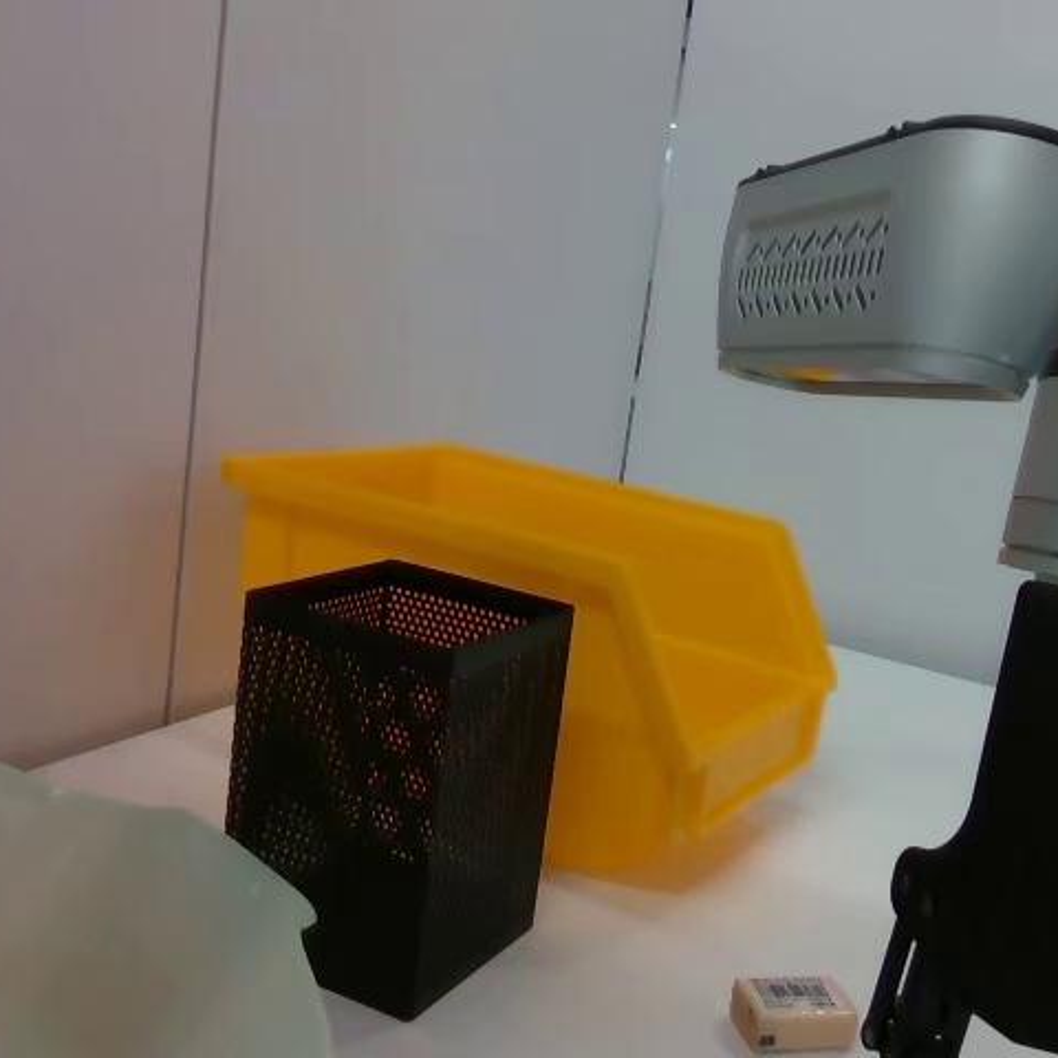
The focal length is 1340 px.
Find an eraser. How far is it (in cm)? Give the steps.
Pixel: (779, 1012)
Edge pixels: (732, 1016), (854, 1010)
Apparent span = √((854 - 732)² + (1016 - 1010)²) = 122 px
Actual span ≈ 3.6 cm
Depth = focal length × actual span / apparent span = 1340 × 3.6 / 122 = 39.5 cm
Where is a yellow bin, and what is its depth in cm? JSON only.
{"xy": [702, 677], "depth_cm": 57.9}
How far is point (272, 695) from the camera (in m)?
0.385
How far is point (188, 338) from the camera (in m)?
0.549
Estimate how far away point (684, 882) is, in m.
0.500
